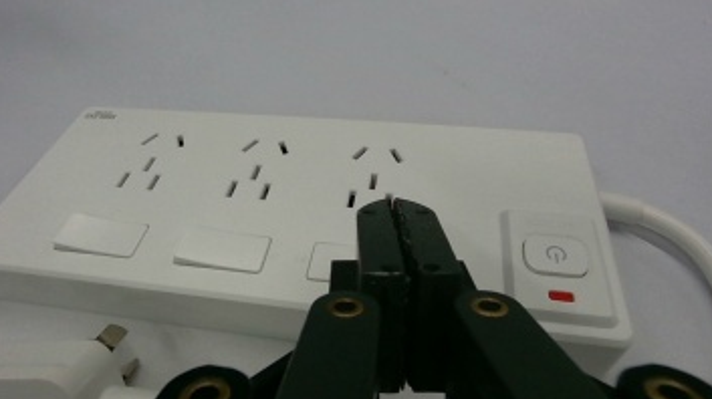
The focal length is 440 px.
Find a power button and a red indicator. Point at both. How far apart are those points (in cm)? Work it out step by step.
Power button: at (555, 252), depth ≈ 12.9 cm
Red indicator: at (557, 295), depth ≈ 12.0 cm
Offset across the image ≈ 1.1 cm
Depth offset = 12.9 - 12.0 = 0.9 cm
Distance = √(offset across the image² + depth offset²) = √(1.1² + 0.9²) = 1.4 cm
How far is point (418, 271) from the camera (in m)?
0.076
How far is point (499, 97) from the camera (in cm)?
22.0
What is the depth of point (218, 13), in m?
0.299
